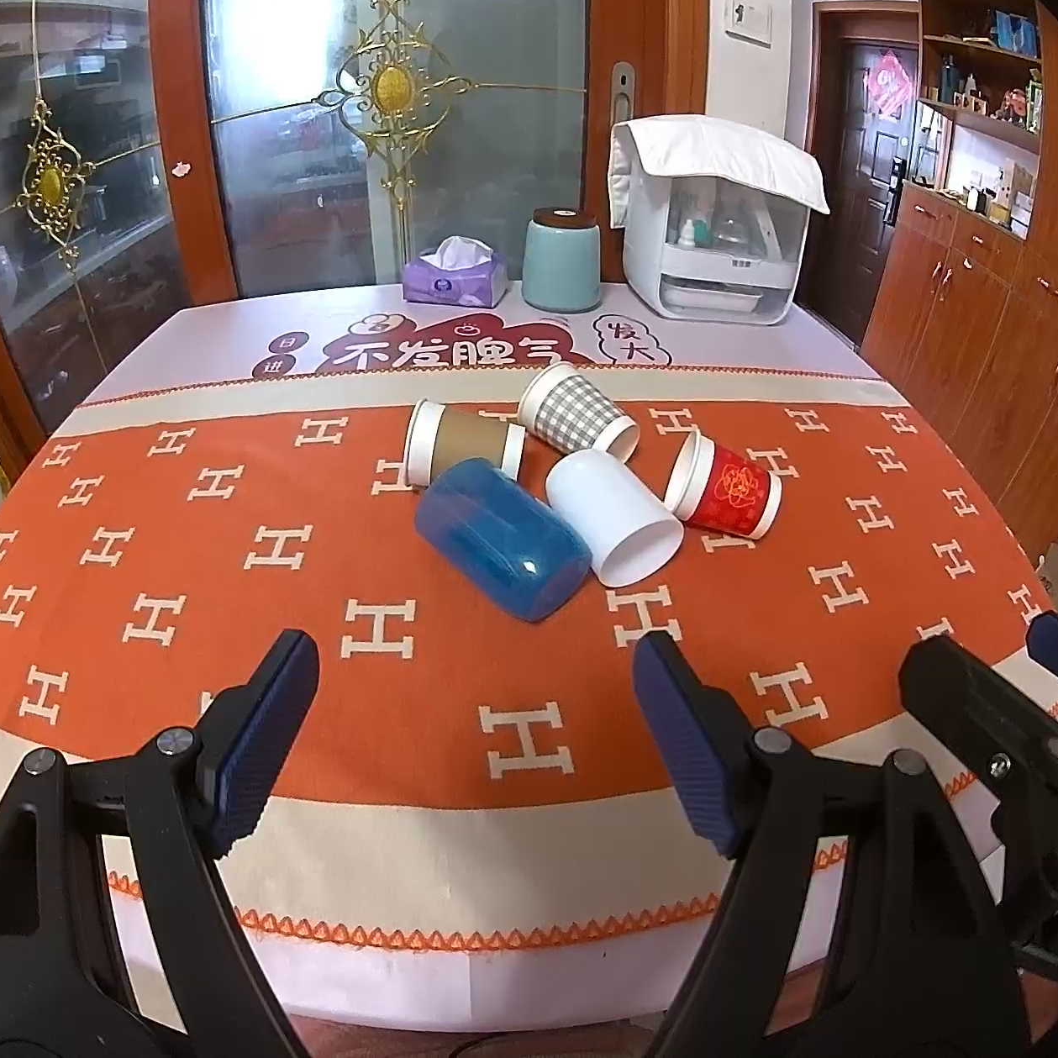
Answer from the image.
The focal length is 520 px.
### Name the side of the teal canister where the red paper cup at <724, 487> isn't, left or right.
Left

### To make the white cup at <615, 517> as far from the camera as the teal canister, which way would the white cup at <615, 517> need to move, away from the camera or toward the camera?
Away from the camera

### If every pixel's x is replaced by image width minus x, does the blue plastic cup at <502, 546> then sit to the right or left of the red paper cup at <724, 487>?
Right

